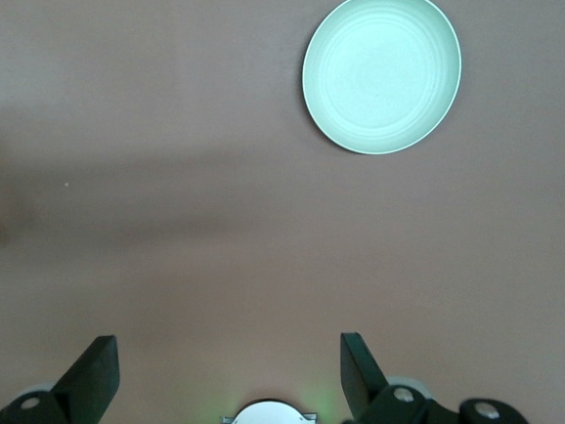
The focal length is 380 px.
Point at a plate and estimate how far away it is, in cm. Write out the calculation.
Location: (381, 69)
Edge pixels: (322, 130), (441, 12)
Span in pixels = sqrt((441 - 322)^2 + (130 - 12)^2) = 168 px
True span: about 22.4 cm
Depth = focal length * true span / span in pixels = 380 * 22.4 / 168 = 50.7 cm
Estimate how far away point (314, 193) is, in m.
0.60
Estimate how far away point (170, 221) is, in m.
0.62
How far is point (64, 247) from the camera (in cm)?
63.8
